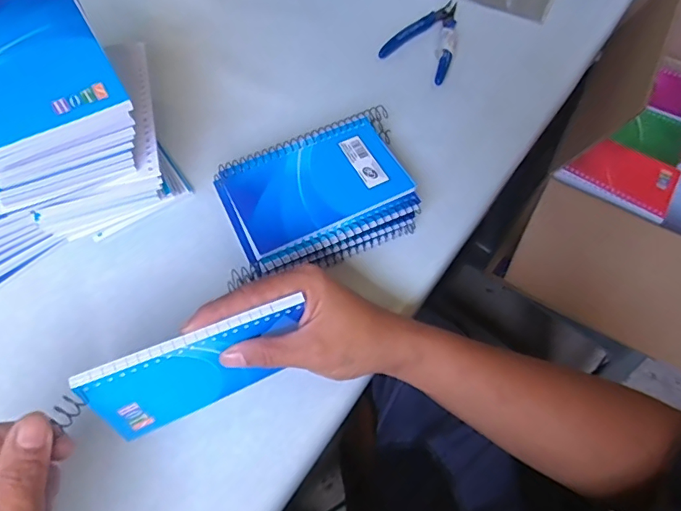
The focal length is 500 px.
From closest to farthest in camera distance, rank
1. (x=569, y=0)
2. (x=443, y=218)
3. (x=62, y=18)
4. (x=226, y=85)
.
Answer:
(x=62, y=18) < (x=443, y=218) < (x=226, y=85) < (x=569, y=0)

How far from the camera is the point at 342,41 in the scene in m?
0.499

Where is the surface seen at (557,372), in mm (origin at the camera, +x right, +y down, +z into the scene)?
(145, 78, 335)

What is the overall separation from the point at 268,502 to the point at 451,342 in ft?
0.498

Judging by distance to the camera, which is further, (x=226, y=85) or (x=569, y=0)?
(x=569, y=0)

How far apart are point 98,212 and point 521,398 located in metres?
0.313

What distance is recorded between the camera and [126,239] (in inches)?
15.34

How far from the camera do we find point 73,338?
0.352m

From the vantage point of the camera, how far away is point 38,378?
338 millimetres

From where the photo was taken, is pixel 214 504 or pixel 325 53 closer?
pixel 214 504

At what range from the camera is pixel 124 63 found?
36.9cm

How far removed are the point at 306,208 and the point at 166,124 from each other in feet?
0.560

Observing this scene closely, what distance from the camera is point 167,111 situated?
44.6 cm

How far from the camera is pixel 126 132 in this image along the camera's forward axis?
1.008 feet

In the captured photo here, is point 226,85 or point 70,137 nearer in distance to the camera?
point 70,137

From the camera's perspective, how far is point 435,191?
0.431m

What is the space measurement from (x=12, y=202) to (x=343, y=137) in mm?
237

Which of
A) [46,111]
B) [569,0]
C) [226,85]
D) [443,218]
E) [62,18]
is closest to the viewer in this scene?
[46,111]

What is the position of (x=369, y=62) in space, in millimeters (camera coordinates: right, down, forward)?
(29, -194, 487)

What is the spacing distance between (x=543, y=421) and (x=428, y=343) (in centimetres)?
8.9

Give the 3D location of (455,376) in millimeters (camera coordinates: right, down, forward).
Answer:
(73, 76, 318)

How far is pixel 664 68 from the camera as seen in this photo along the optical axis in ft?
2.241

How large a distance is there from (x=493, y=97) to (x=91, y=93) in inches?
14.88
